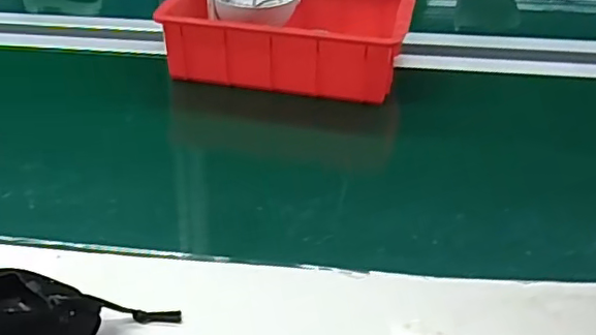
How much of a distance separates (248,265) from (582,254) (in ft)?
0.892

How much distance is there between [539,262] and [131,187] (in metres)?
0.361

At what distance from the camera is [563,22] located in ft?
3.932

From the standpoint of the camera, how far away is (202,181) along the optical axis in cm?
58.4

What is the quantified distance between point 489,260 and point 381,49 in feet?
0.907

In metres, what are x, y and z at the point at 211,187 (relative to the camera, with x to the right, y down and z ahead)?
(-0.083, 0.019, 0.575)

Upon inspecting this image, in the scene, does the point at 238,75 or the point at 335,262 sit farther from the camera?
the point at 238,75

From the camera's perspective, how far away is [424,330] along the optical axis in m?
0.426

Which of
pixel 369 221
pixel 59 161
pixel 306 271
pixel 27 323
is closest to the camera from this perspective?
pixel 27 323

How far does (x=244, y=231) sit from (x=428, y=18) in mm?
1361

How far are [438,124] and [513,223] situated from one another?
0.399m

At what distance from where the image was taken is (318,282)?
46.0 centimetres

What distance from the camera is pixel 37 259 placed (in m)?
0.469

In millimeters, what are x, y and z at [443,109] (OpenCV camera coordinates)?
(213, -85, 901)

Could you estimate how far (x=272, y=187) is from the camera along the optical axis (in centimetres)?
58.4

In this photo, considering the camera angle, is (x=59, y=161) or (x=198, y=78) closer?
(x=59, y=161)

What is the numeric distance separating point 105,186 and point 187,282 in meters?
0.159

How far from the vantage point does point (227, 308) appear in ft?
1.434

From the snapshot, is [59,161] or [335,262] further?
[59,161]

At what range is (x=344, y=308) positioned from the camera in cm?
44.0

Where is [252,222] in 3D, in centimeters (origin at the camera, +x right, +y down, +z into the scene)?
(-4.0, 4.8, 52.5)

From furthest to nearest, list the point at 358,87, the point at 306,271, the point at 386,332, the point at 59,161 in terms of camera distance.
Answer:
the point at 358,87
the point at 59,161
the point at 306,271
the point at 386,332

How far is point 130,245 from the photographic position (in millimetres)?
503
